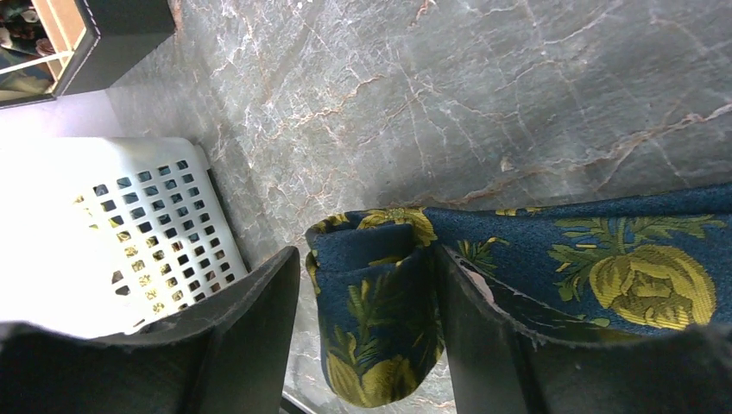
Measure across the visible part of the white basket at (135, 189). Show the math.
Real span ≈ 8.5 cm
Edges: (91, 236), (211, 186)
Apparent span = √((211 − 91)² + (236 − 186)²) = 130 px
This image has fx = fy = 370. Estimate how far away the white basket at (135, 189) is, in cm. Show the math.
Depth = focal length × real span ÷ apparent span = 370 × 8.5 ÷ 130 = 24.2 cm
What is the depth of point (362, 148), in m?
0.16
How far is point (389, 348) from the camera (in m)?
0.12
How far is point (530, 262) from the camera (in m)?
0.11
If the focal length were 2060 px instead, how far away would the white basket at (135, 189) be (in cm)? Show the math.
Depth = focal length × real span ÷ apparent span = 2060 × 8.5 ÷ 130 = 134.7 cm
